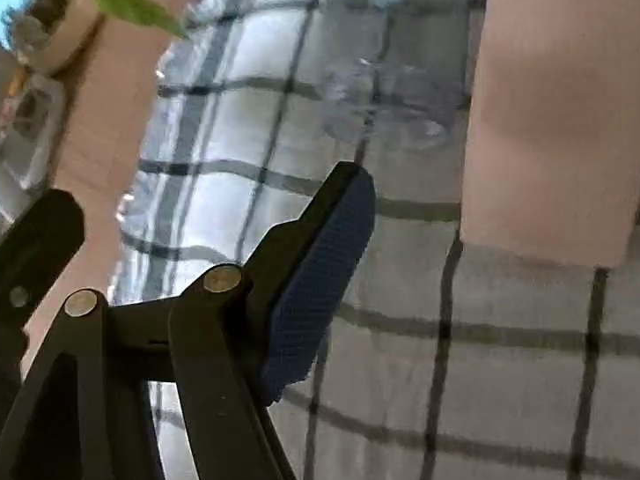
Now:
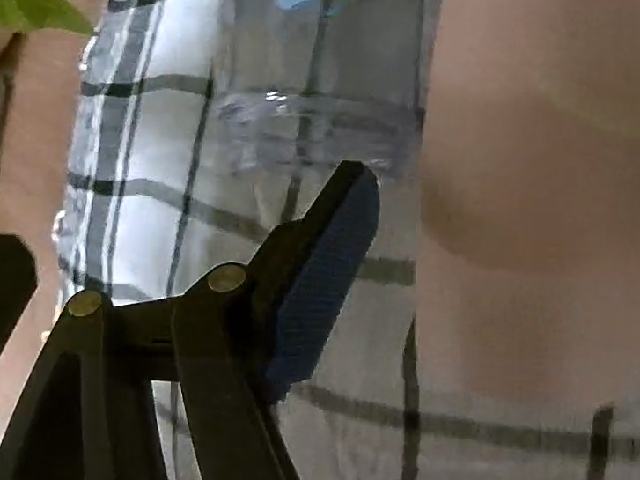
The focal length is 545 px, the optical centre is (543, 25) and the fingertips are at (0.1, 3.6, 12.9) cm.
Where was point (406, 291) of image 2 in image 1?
[444, 227]
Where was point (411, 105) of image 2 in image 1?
[459, 91]
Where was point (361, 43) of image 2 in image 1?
[421, 48]
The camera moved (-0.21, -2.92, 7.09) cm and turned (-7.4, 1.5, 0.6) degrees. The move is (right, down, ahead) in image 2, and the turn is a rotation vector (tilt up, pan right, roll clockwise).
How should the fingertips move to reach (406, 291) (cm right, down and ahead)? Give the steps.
Match in image 1: (444, 227)
Lens distortion: too large to triangulate
Depth by eye ≈ 16.0 cm
Right of the camera ≈ -4.5 cm
Down from the camera ≈ 8.8 cm
From the fingertips = (right, down, depth) - fingertips = (-4.5, 8.8, 16.0) - (0.1, 3.6, 12.9) = (-4.6, 5.2, 3.1) cm
Would closing now pinch that exact spot? no
